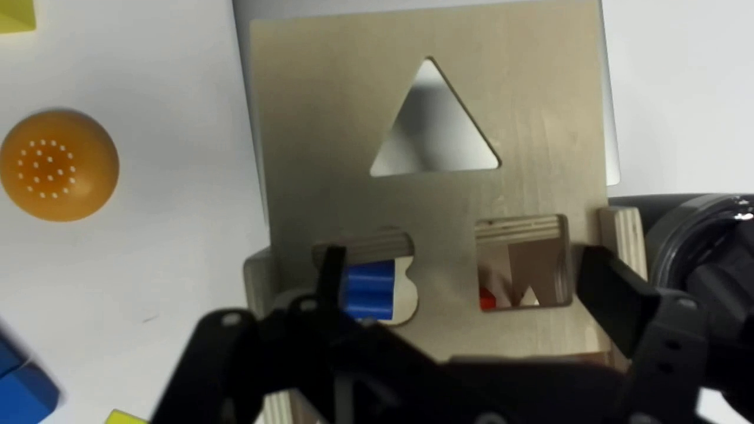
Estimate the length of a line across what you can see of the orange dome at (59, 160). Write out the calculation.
Actual size ≈ 6.9 cm
Edges: (59, 109), (59, 221)
Size in the image = 221 - 109 = 112 px
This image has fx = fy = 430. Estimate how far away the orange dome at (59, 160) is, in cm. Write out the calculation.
Distance = focal length * actual size / size in the image = 430 * 6.9 / 112 = 26.5 cm
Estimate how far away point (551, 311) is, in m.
0.157
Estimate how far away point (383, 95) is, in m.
0.151
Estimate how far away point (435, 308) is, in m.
0.156
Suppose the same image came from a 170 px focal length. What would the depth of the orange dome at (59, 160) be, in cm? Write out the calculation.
Distance = focal length * actual size / size in the image = 170 * 6.9 / 112 = 10.5 cm
